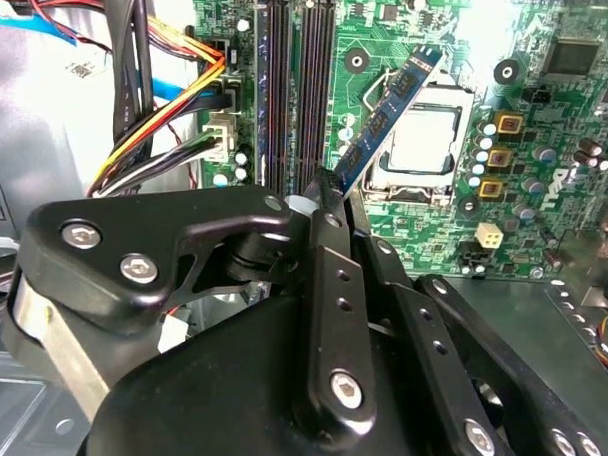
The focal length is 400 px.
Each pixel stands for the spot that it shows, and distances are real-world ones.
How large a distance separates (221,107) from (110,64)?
0.048 meters

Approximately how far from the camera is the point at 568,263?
0.239 metres

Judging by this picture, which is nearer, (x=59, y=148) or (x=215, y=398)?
(x=215, y=398)

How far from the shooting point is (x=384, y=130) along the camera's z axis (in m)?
0.154

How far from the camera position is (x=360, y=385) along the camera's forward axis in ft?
0.222

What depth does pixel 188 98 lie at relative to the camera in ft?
0.545

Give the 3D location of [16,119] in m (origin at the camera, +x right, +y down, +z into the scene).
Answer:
(-0.173, -0.065, 0.235)

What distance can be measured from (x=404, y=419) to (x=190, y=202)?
6.8cm

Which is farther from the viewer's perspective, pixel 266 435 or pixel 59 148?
pixel 59 148

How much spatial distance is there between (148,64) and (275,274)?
0.333 feet

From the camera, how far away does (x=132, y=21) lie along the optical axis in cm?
14.2

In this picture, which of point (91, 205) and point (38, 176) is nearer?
point (91, 205)

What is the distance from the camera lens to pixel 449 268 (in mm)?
255

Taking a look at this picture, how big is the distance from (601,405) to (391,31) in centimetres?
20.4

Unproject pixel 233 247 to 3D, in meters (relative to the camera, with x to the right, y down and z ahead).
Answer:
(-0.020, 0.005, 0.112)

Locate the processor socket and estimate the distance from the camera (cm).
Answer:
[420,139], 20.8 cm

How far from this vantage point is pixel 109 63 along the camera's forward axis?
0.164 meters

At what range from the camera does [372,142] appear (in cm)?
15.8
